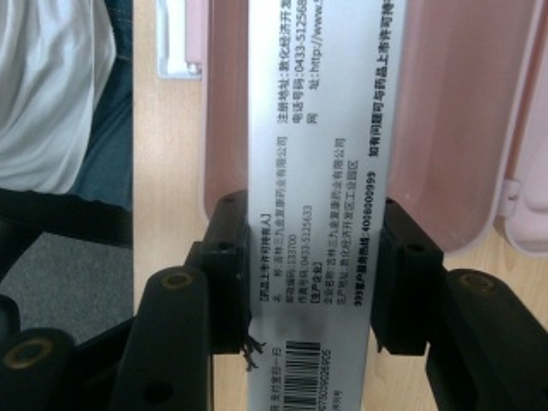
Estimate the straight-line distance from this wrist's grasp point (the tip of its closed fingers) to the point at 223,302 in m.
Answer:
0.043

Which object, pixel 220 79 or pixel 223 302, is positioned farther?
pixel 220 79

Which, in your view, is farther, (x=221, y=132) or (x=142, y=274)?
(x=142, y=274)

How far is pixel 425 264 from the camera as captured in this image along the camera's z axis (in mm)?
75

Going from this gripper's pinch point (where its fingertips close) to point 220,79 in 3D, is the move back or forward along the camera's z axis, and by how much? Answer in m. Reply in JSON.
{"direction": "forward", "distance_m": 0.083}

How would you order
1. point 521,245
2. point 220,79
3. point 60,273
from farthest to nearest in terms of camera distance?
point 60,273, point 521,245, point 220,79

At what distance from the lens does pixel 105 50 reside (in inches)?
12.04

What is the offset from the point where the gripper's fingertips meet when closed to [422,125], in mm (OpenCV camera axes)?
(110, -69, 182)

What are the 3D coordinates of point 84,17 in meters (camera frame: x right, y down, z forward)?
(-0.147, -0.146, 0.283)

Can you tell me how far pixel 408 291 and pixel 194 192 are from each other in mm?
266

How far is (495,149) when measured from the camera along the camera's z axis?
0.197 m

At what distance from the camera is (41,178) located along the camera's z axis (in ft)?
1.218

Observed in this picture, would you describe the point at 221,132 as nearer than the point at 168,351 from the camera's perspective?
No

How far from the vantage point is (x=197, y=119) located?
1.002 ft

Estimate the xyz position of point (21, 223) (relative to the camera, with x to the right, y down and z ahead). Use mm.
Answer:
(-338, 24, 488)

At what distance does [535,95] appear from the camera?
0.186 meters

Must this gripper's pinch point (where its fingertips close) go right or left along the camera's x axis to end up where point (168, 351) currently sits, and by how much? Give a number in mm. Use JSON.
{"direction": "left", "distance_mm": 22}

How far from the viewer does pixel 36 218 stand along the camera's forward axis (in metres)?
0.481

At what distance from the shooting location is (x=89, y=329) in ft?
3.426

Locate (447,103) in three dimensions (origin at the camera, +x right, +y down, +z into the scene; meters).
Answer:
(0.119, -0.070, 0.256)

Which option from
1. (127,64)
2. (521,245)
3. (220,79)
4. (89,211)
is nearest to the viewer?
(220,79)

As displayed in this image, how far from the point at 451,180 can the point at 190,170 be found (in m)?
0.201

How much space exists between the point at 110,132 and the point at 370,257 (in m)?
0.330

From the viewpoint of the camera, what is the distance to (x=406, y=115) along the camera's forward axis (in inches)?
12.08

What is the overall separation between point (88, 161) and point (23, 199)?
0.180 meters

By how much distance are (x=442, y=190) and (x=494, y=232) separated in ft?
0.397
